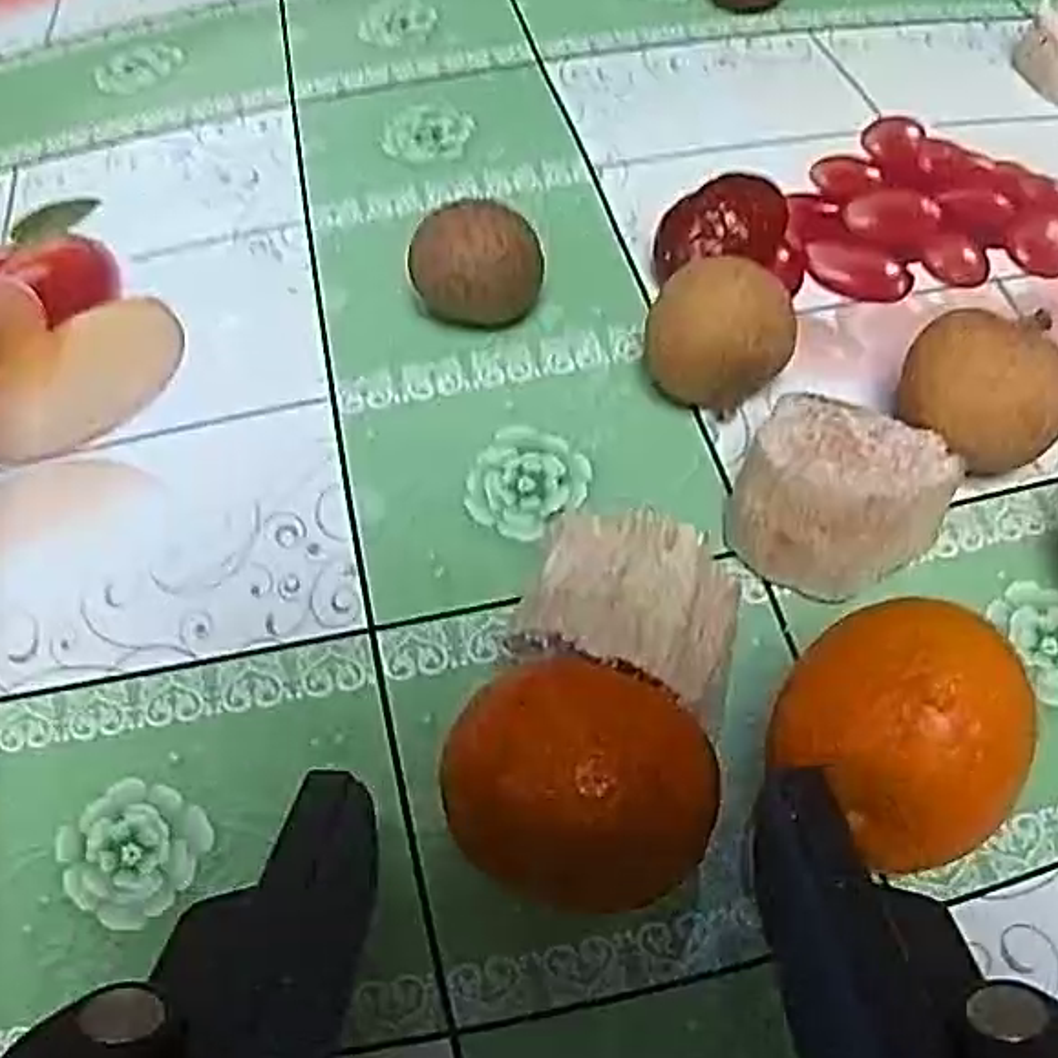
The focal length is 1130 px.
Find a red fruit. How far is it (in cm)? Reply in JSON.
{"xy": [854, 269], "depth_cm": 20.4}
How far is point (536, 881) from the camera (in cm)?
12.0
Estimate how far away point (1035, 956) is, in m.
0.128
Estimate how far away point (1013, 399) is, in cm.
15.8
